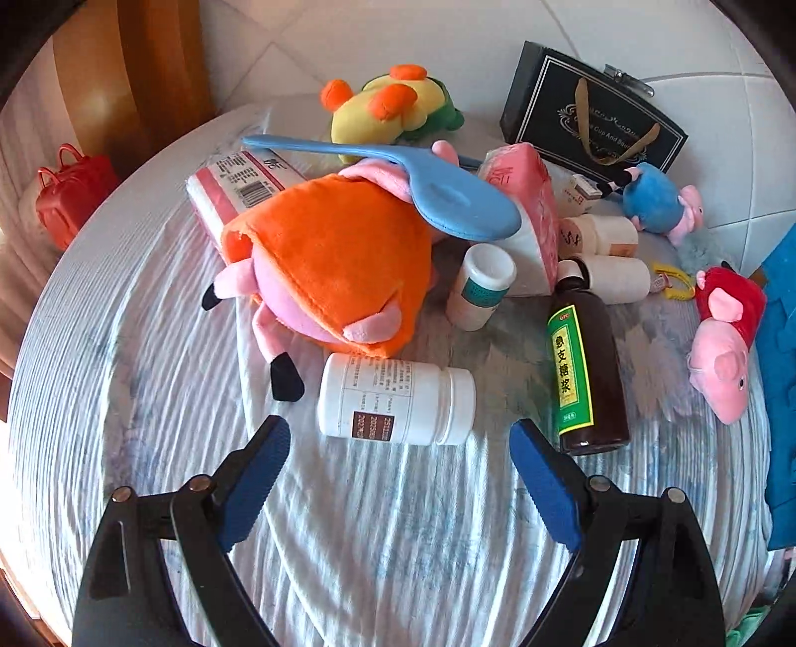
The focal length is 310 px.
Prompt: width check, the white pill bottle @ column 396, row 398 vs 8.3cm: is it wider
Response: Nope.

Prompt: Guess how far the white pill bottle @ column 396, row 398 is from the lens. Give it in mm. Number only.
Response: 143

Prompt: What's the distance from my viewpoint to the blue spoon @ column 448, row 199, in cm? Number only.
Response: 13.5

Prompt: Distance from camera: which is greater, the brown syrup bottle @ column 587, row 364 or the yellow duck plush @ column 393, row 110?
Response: yellow duck plush

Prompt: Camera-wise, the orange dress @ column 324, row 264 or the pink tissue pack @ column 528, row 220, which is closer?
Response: orange dress

